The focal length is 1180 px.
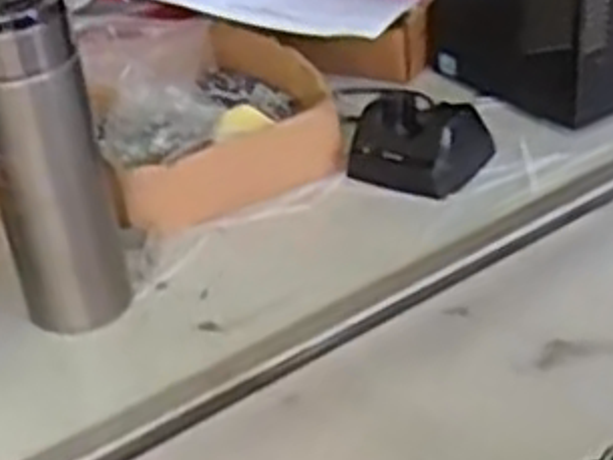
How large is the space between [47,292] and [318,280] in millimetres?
170

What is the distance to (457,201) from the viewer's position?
82.3 centimetres

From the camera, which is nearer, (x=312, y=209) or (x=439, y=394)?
(x=439, y=394)

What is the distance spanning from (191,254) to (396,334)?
0.161 metres

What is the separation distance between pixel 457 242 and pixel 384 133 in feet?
0.353

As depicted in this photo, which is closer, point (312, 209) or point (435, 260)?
point (435, 260)

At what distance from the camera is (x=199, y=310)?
73.9cm

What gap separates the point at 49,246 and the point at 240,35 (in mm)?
321

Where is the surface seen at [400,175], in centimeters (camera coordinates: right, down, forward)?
(6.7, -3.8, 83.3)

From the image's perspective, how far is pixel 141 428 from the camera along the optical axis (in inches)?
25.87

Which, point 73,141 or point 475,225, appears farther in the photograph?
point 475,225

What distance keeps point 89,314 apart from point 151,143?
0.162 m

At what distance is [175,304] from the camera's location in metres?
0.746

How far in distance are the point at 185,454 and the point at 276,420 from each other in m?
0.052

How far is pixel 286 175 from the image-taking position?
2.872 feet

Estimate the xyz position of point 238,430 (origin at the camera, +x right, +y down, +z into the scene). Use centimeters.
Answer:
(-3.7, 10.9, 64.1)

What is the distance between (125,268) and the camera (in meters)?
0.759

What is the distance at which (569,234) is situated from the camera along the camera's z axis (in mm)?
755

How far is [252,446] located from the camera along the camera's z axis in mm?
628

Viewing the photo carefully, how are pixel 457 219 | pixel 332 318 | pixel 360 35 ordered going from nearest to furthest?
pixel 332 318 < pixel 457 219 < pixel 360 35

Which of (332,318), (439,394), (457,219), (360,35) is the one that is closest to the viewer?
(439,394)

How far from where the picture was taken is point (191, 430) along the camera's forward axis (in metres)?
0.650

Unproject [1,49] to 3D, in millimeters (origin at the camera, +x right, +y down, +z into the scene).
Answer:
(-163, -97, 637)
